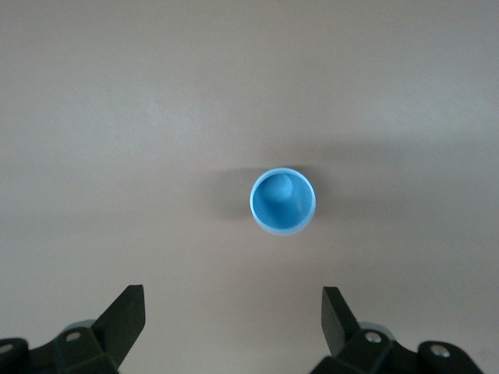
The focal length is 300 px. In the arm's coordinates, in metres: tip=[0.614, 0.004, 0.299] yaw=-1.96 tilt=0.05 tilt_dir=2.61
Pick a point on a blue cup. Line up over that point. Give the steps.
Blue cup: at (284, 199)
Going straight down, the gripper lands at: (246, 204)
Offset right in the image ≈ 0.057 m
Offset up in the image ≈ 0.007 m
Image right, in the arm's axes = (cos(yaw), sin(yaw)) = (cos(-1.96), sin(-1.96)) = (-0.379, -0.925)
Image up, in the arm's axes = (-sin(yaw), cos(yaw)) = (0.925, -0.379)
Move = offset right · image right + offset up · image up = 0.057 · (-0.379, -0.925) + 0.007 · (0.925, -0.379) = (-0.015, -0.055) m
Target = tip + move = (0.614, 0.004) + (-0.015, -0.055) = (0.599, -0.051) m
Length of the move = √((-0.015)² + (-0.055)²) = 0.057 m
Lined up before moving (within 0.02 m)? 0.057 ≥ 0.02, so no
